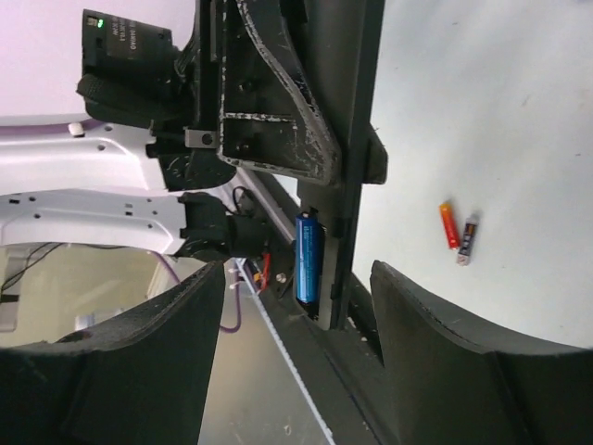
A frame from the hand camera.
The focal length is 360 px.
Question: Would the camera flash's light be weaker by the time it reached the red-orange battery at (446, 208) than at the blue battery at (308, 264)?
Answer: yes

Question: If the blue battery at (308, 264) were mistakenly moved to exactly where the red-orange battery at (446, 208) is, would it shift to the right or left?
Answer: right

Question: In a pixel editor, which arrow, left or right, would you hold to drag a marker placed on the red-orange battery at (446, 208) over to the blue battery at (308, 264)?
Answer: left

